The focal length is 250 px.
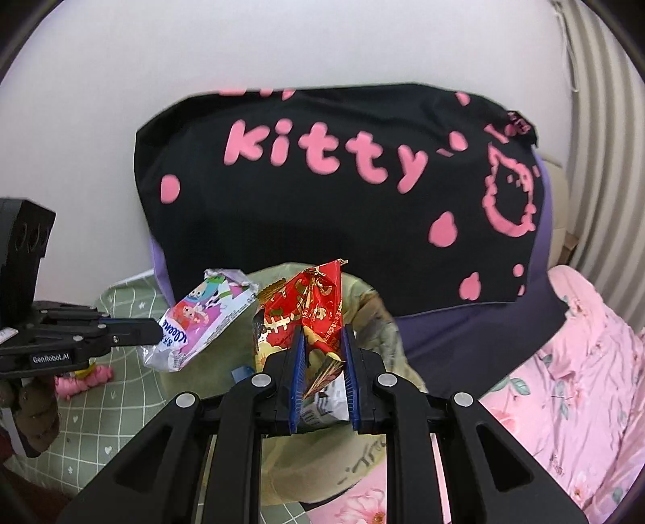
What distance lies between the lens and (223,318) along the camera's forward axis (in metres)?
0.17

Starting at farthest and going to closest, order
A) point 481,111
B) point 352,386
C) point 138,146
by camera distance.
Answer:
1. point 481,111
2. point 138,146
3. point 352,386

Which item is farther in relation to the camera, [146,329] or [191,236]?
[191,236]

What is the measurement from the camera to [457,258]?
42.4 cm

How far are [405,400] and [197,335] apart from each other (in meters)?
0.15

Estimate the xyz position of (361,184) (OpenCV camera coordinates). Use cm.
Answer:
(5.2, -11.1, 30.5)

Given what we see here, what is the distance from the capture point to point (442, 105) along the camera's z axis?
36.5 cm

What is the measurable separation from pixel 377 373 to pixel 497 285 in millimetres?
595

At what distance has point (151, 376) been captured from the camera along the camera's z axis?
0.881 feet

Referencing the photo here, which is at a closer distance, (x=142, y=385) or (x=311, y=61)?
(x=142, y=385)

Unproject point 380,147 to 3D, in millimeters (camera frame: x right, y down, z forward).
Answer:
(80, -166, 300)

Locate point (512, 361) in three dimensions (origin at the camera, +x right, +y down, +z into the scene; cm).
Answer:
(44.5, 21.2, 42.3)

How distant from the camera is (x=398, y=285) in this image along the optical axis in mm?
396

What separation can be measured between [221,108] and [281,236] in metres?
0.21

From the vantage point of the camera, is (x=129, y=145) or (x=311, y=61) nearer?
(x=129, y=145)

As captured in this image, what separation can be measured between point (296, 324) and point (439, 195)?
1.092 feet

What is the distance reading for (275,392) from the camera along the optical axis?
71 millimetres

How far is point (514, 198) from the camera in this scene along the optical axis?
44.7cm

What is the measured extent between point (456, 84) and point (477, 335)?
1.987ft

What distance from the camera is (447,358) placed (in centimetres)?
45.2

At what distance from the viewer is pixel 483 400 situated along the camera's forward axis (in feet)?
1.20

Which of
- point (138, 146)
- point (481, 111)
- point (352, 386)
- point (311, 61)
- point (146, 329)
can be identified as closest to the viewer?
point (352, 386)

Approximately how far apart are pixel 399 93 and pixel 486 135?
0.25m
